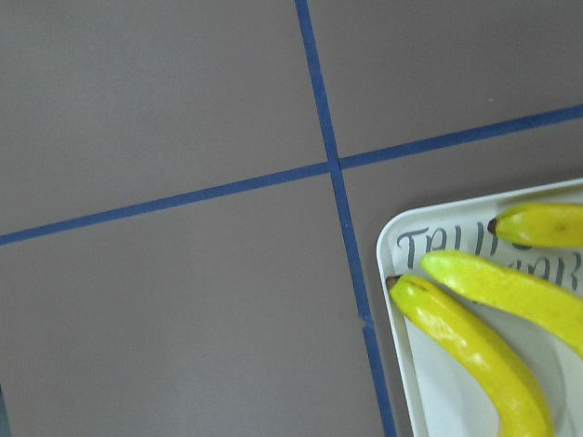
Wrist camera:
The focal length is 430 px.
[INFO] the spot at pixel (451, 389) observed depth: 35.1 centimetres
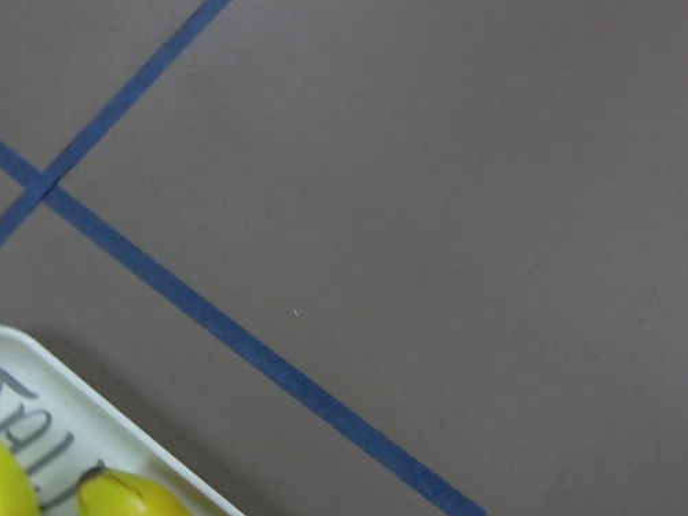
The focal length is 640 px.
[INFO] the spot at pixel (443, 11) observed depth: 33.3 centimetres
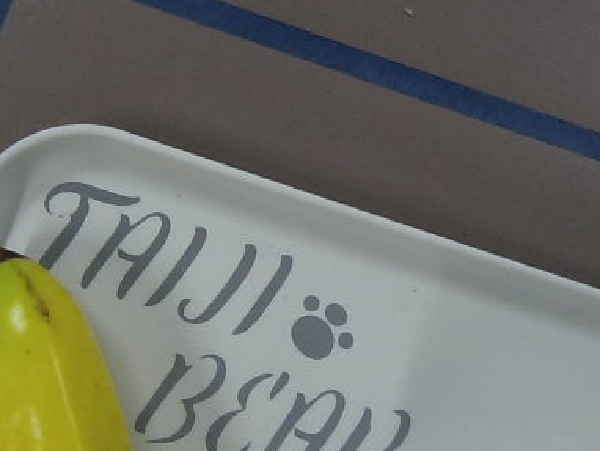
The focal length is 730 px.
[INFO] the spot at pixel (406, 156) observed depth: 24.0 centimetres
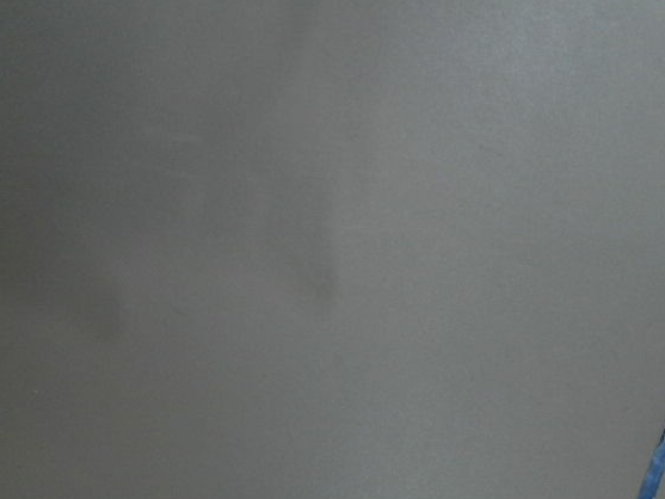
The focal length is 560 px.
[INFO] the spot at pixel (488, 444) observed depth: 26.0 centimetres
